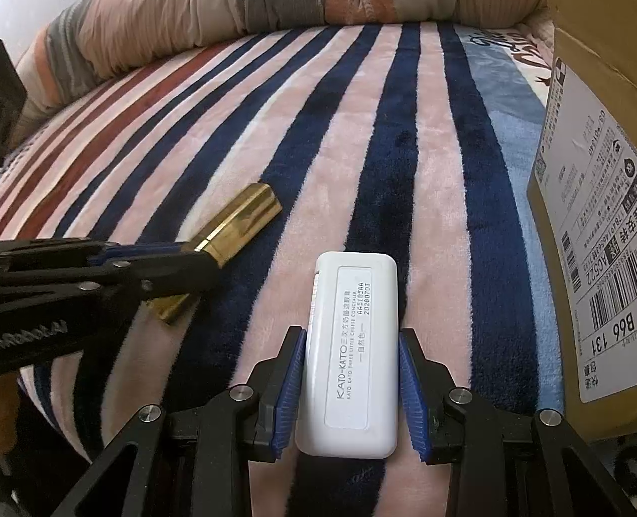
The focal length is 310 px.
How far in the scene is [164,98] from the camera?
13.55 inches

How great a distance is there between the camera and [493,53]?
30.4 centimetres

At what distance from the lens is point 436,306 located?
0.13 m

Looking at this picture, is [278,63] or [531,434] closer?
[531,434]

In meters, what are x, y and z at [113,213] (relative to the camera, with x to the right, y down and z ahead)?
(-0.165, -0.035, 0.205)

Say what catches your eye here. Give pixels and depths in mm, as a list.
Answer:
- white case (353, 358): 104 mm

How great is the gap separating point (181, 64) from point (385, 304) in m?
0.58

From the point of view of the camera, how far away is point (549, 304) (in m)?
0.12

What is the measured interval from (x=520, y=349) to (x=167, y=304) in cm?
16.3

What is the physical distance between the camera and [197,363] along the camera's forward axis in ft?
0.42

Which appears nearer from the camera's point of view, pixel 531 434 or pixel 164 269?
pixel 531 434

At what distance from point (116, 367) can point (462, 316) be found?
174 mm

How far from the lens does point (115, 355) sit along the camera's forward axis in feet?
0.44

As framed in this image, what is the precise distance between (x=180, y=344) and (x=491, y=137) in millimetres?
239

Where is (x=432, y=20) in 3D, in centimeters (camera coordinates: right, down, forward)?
(20.4, -45.4, 42.7)

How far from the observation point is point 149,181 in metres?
0.22

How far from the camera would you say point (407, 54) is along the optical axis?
0.31 meters

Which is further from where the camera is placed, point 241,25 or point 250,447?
point 241,25
